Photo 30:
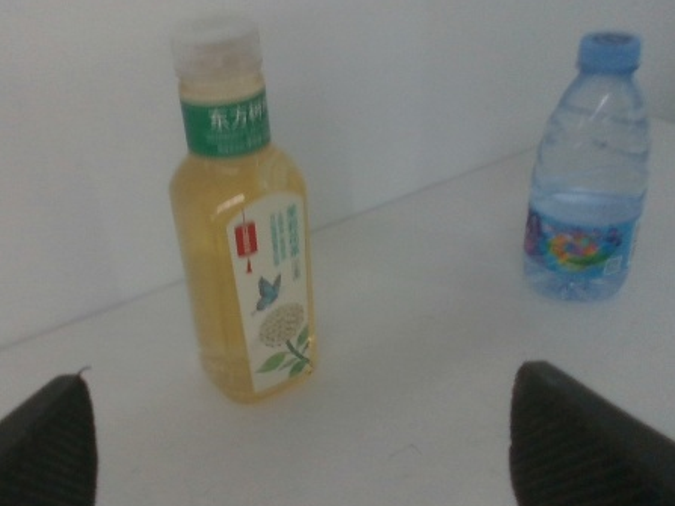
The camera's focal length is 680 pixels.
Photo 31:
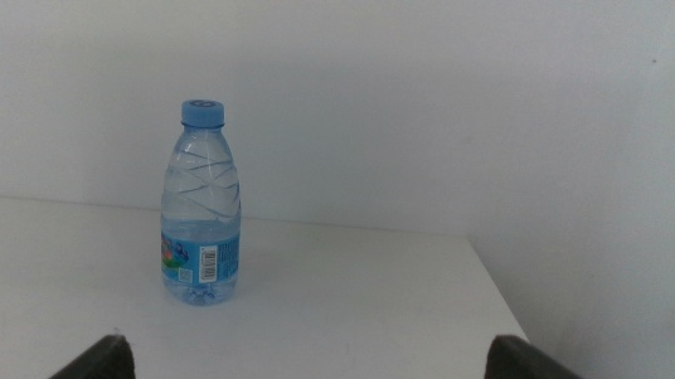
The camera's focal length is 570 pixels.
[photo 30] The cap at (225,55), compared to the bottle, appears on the left side in the image.
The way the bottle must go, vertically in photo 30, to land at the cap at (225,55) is up.
